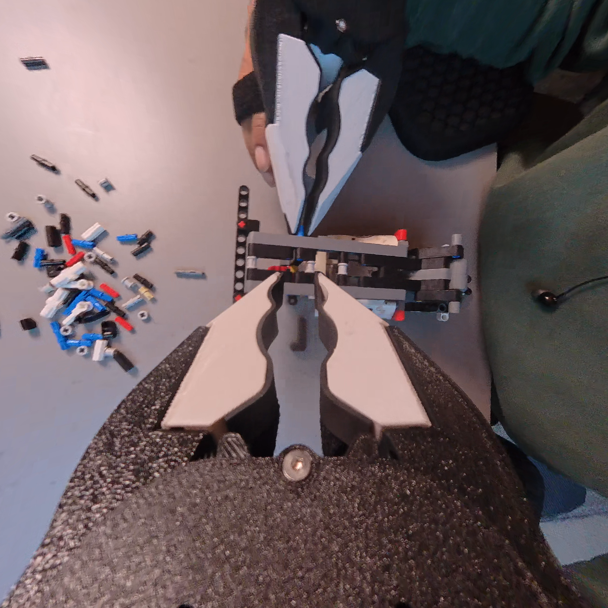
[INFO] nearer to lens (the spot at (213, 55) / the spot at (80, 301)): the spot at (80, 301)
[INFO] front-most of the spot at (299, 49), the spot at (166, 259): the spot at (299, 49)
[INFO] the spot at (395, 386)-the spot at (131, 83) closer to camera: the spot at (395, 386)
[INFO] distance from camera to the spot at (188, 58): 235 millimetres
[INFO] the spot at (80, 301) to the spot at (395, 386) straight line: 244 millimetres
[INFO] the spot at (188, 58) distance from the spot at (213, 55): 23 millimetres
